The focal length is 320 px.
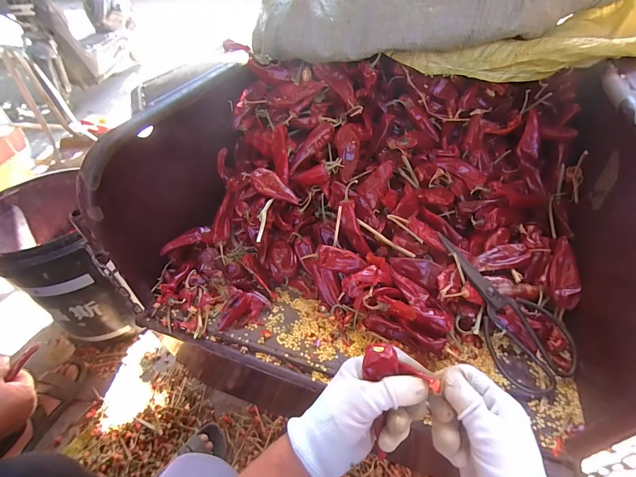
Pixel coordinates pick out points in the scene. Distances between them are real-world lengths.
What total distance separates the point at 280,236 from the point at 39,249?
1.597 feet

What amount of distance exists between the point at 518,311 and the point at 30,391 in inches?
22.81

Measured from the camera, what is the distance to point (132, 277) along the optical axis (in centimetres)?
40.8

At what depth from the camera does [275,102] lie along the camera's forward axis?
495 millimetres

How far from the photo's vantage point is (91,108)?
2.018m

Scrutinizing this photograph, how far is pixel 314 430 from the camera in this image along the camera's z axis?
0.272 meters

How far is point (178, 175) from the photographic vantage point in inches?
18.25

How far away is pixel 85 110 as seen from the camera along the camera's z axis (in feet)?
6.393

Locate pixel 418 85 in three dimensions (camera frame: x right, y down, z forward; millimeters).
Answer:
(156, -236, 497)

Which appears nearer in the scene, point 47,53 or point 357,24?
point 357,24

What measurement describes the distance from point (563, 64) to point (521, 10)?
92 mm

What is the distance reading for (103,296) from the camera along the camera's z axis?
29.05 inches

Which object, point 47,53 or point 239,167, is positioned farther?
point 47,53

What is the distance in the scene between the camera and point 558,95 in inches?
18.74

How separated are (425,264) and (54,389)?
2.924 feet

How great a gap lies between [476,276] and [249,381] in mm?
590

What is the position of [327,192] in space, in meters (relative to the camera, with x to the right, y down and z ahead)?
(0.014, -0.067, 0.461)

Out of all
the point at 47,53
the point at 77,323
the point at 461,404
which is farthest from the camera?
the point at 47,53

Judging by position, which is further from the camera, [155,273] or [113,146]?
[155,273]

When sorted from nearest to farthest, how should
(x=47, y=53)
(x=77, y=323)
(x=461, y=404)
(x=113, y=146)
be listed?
(x=461, y=404), (x=113, y=146), (x=77, y=323), (x=47, y=53)

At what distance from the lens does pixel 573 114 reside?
18.14 inches

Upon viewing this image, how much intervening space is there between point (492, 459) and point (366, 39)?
1.556 feet

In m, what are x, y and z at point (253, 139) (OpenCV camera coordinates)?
(-0.107, -0.164, 0.531)
